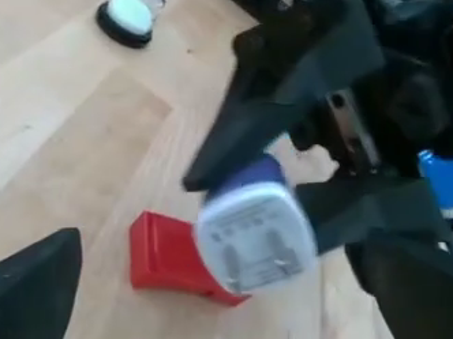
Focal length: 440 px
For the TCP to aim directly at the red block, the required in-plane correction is 1.5 cm left and 5.6 cm down.
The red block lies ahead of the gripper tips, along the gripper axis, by 7.5 cm.
